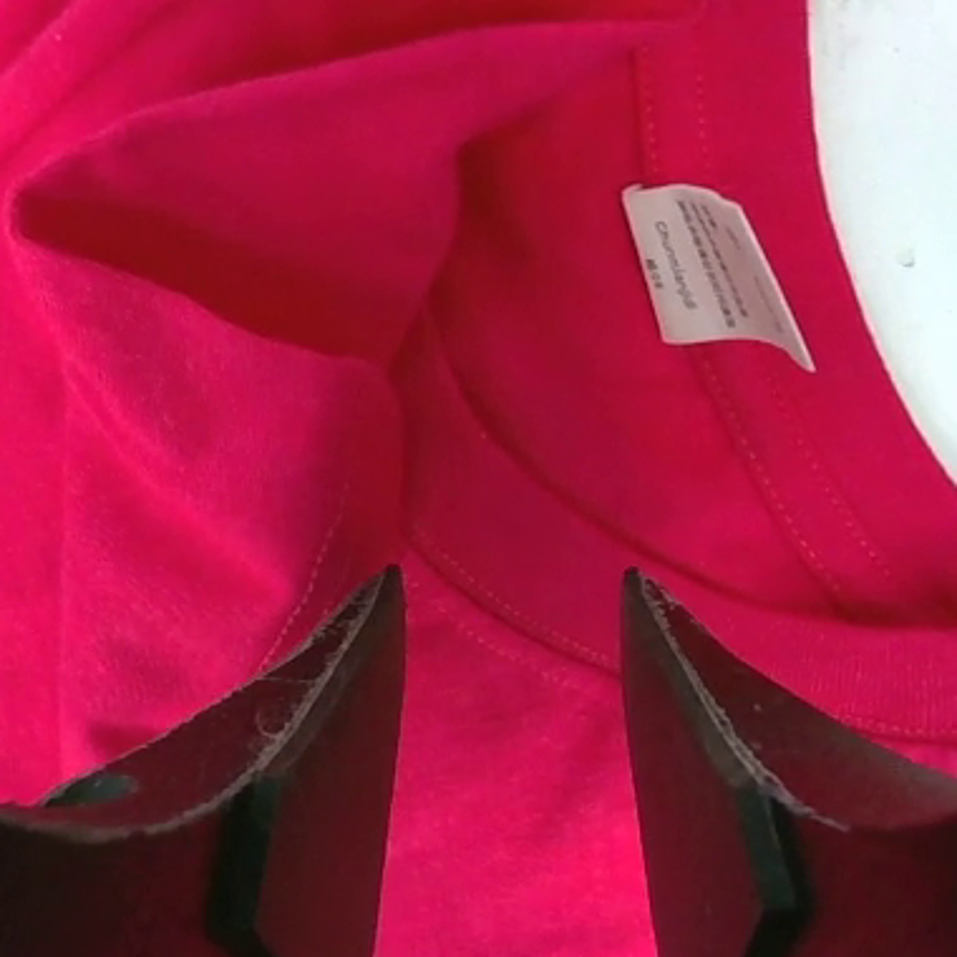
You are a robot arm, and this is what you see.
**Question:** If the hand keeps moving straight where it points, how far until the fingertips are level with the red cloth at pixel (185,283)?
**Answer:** ~3.0 cm

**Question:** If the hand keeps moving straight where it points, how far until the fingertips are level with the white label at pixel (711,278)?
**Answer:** ~3.4 cm

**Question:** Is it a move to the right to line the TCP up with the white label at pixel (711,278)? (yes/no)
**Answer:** yes

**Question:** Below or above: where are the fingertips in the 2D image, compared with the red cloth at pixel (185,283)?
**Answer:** below

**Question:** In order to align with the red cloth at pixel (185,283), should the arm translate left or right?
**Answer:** left

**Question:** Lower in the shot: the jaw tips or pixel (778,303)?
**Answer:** the jaw tips

